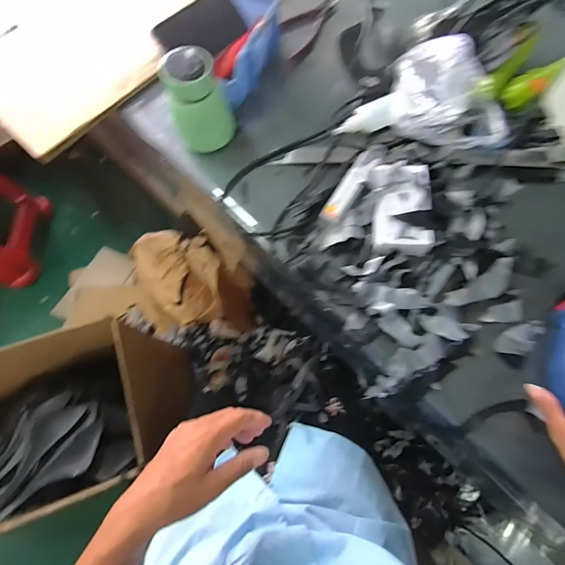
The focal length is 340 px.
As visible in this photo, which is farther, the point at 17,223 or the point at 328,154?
the point at 17,223

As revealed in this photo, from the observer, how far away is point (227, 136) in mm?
525

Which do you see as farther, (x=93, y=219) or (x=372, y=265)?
(x=93, y=219)

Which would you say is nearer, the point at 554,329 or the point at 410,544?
the point at 554,329

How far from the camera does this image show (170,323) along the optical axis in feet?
4.196

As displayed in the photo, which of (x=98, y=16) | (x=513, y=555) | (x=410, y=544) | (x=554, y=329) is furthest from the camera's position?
(x=98, y=16)

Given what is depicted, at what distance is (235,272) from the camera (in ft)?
3.359

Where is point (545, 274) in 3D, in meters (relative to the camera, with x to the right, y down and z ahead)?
(0.337, -0.010, 0.438)

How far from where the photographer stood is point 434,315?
426 mm

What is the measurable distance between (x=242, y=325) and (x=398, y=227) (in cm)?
83.4

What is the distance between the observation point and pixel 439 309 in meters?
0.425

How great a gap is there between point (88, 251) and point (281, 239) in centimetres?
141.6

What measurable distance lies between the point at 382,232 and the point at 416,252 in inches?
1.93

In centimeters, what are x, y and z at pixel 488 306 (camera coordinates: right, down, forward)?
(25.6, 3.0, 42.7)

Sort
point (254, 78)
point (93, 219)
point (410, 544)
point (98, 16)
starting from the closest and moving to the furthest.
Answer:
point (410, 544) → point (254, 78) → point (98, 16) → point (93, 219)

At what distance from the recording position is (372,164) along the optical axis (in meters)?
0.474

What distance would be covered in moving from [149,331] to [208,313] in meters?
0.293

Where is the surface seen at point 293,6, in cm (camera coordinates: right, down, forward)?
(2.2, -52.3, 64.9)

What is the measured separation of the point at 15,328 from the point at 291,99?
1.536 m

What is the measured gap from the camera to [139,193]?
159.4 centimetres

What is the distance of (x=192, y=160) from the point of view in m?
0.560

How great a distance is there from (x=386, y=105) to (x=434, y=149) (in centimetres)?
9.6

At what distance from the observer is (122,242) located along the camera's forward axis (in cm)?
161.8
